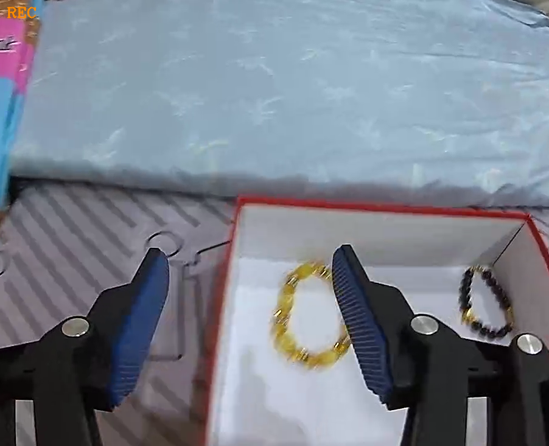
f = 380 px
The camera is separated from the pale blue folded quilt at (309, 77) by 40.2 centimeters.
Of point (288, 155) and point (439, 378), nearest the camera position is point (439, 378).
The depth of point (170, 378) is 21.5 centimeters.
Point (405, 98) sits 39.8 centimeters from the camera.
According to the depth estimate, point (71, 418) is 5.2 centimeters from the camera.
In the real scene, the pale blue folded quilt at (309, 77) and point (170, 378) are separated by 34.0 centimeters, point to point.
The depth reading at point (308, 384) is 22.2 centimeters.
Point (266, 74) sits 39.4 centimeters from the camera.
